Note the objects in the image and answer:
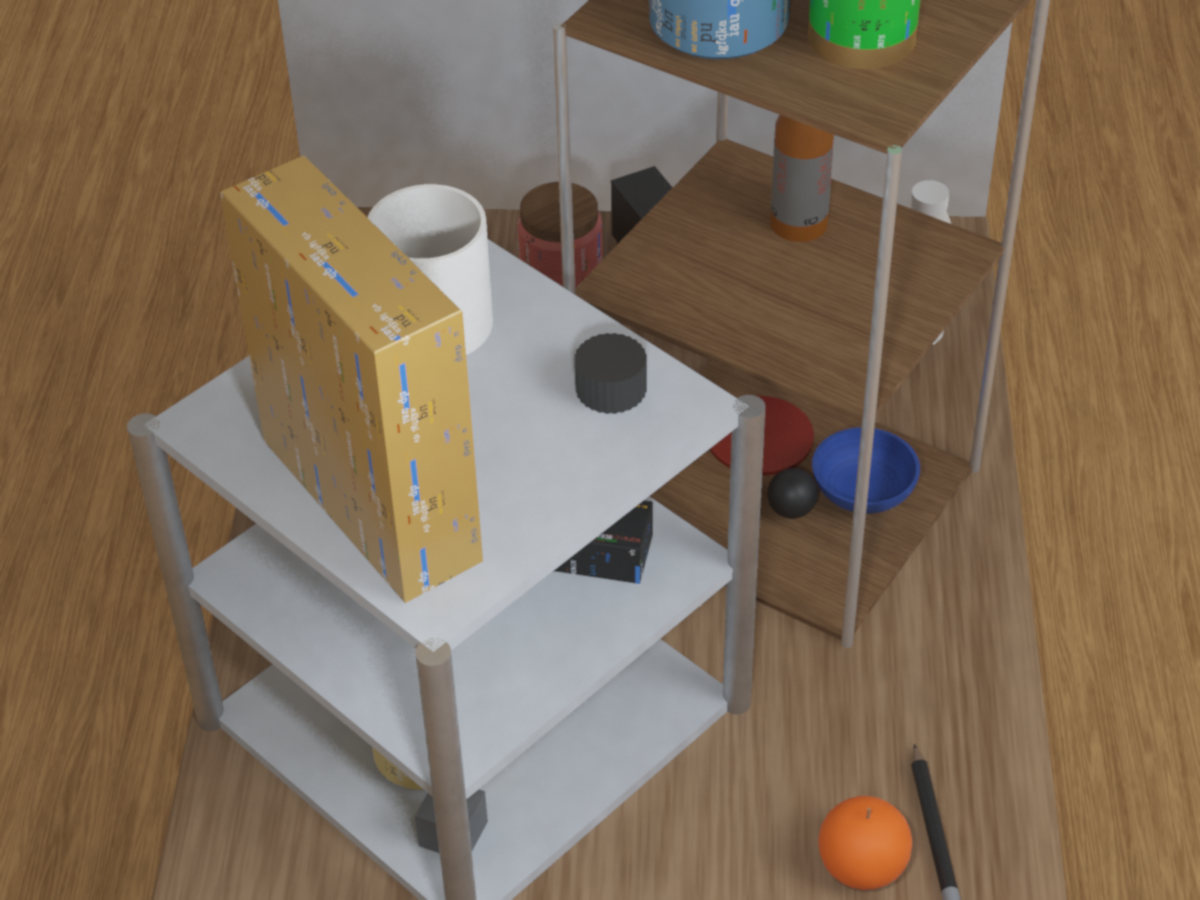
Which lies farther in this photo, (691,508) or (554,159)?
(554,159)

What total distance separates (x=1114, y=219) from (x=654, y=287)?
1.722 m

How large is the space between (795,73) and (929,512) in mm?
486

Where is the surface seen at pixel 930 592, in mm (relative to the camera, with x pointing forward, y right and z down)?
(1733, 254, 110)

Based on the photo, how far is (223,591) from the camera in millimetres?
1536

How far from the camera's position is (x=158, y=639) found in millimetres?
2684

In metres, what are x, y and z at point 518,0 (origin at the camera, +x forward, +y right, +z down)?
(1.988, -0.072, -0.397)

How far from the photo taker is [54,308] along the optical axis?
121.97 inches

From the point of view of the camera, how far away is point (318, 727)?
5.379 ft

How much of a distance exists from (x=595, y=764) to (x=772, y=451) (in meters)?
0.342

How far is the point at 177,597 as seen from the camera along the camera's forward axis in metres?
1.544

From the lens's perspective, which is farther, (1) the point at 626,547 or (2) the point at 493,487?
(1) the point at 626,547

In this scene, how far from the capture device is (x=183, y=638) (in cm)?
157.6

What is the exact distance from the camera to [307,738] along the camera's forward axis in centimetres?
163.3

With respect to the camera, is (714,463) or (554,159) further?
(554,159)

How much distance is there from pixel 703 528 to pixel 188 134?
1814 mm

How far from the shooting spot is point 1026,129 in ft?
5.154
